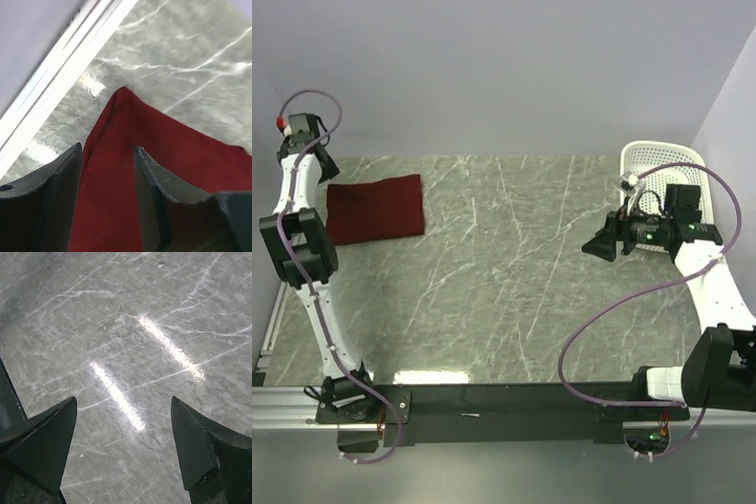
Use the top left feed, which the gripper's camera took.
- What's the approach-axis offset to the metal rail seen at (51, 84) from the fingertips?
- About 4.1 in.
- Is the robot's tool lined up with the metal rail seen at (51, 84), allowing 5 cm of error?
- No.
